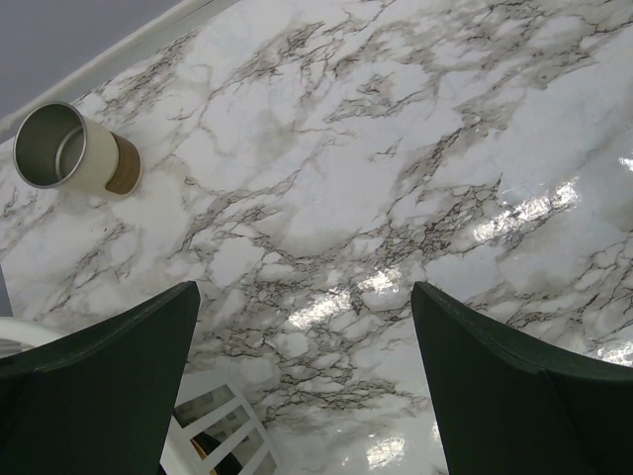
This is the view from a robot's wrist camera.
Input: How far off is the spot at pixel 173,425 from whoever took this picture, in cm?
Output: Looks like 22.4 cm.
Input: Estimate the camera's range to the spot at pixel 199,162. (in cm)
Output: 39.0 cm or so.
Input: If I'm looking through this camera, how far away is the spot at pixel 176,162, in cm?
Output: I'd say 39.7 cm.
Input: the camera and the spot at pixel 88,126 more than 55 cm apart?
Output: no
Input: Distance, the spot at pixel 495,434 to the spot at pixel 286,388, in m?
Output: Estimated: 0.289 m.
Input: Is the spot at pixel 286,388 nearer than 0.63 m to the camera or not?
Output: yes
